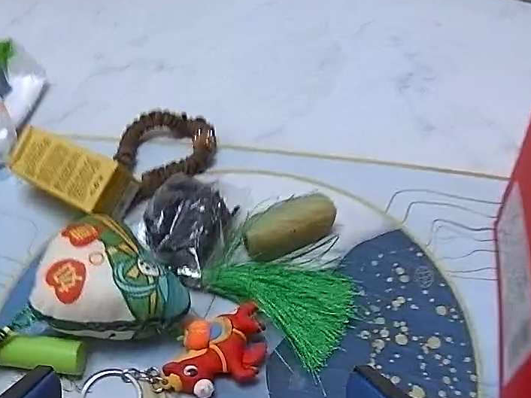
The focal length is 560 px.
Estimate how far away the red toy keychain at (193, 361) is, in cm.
25.2
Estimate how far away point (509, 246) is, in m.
0.255
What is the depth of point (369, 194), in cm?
32.0
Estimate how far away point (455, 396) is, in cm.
23.5
